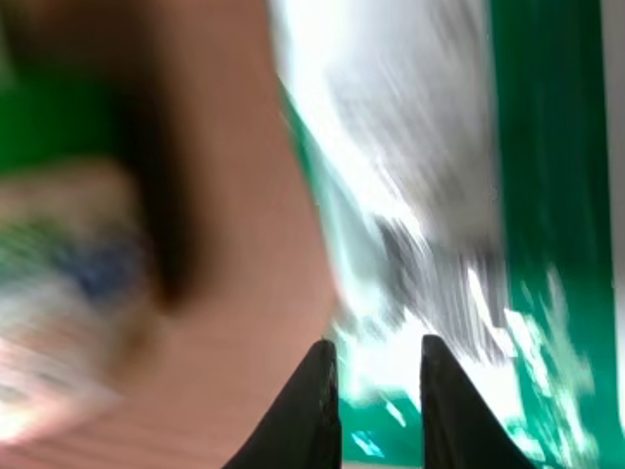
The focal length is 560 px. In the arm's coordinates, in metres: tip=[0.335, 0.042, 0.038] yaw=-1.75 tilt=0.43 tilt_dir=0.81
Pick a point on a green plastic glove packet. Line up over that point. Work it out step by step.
Green plastic glove packet: pixel (603, 62)
Going straight down, the gripper lands at: (431, 299)
Gap right in the image ≈ 0.034 m
Gap up in the image ≈ 0.054 m
Image right, in the arm's axes = (cos(yaw), sin(yaw)) = (cos(-1.75), sin(-1.75)) = (-0.178, -0.984)
Image up, in the arm's axes = (-sin(yaw), cos(yaw)) = (0.984, -0.178)
Move = gap right · image right + gap up · image up = 0.034 · (-0.178, -0.984) + 0.054 · (0.984, -0.178) = (0.047, -0.043) m
Goal = tip + move = (0.335, 0.042) + (0.047, -0.043) = (0.382, -0.001) m
Length of the move = √(0.047² + (-0.043)²) = 0.064 m
Lined up already (within 0.02 m)? 0.064 ≥ 0.02, so no
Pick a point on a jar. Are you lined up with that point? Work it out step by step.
Jar: pixel (0, 312)
Going straight down, the gripper lands at: (431, 299)
Gap right in the image ≈ -0.086 m
Gap up in the image ≈ 0.001 m
Image right, in the arm's axes = (cos(yaw), sin(yaw)) = (cos(-1.75), sin(-1.75)) = (-0.178, -0.984)
Image up, in the arm's axes = (-sin(yaw), cos(yaw)) = (0.984, -0.178)
Move = gap right · image right + gap up · image up = -0.086 · (-0.178, -0.984) + 0.001 · (0.984, -0.178) = (0.016, 0.084) m
Goal = tip + move = (0.335, 0.042) + (0.016, 0.084) = (0.351, 0.126) m
Length of the move = √(0.016² + 0.084²) = 0.086 m
Lined up (within 0.02 m)? 0.086 ≥ 0.02, so no
